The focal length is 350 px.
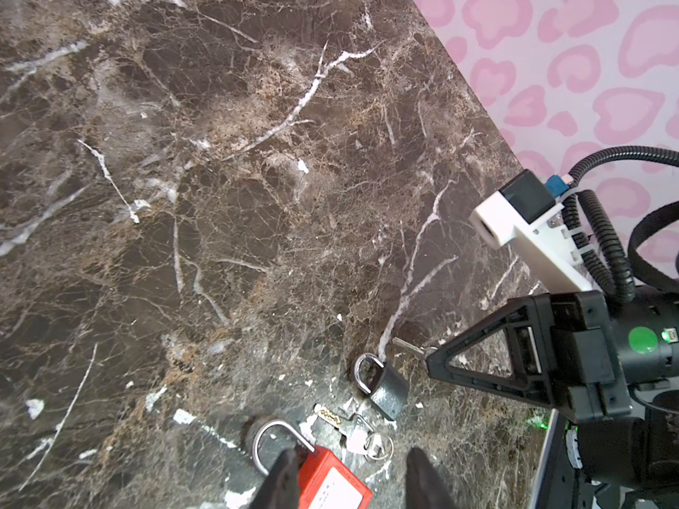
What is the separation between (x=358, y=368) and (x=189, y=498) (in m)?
0.132

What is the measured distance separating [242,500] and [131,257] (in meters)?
0.152

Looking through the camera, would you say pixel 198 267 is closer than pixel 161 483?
No

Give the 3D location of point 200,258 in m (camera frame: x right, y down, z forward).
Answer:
(-0.091, 0.003, 0.232)

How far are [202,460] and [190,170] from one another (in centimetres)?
17.2

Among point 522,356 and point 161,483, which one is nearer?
point 161,483

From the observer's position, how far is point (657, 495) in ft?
0.911

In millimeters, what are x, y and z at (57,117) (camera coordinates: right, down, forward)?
(-165, -75, 213)

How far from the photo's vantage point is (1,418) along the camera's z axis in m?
0.167

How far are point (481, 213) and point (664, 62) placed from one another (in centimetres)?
37.5

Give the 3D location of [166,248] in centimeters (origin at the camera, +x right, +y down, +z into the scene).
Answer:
(-10.8, -0.3, 22.4)

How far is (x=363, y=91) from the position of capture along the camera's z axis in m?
0.353

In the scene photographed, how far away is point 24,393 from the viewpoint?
6.82 inches

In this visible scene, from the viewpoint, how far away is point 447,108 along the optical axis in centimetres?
42.2

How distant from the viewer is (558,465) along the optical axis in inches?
13.56

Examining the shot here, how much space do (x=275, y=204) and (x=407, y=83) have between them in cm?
22.8

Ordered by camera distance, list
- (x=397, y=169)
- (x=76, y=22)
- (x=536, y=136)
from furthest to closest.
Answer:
(x=536, y=136) > (x=397, y=169) > (x=76, y=22)

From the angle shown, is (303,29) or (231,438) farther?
(303,29)

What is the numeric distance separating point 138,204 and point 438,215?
0.884 ft

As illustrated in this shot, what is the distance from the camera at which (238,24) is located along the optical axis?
0.298m

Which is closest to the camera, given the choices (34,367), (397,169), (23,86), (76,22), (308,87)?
(34,367)

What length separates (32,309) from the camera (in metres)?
0.184

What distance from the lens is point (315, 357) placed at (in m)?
0.254
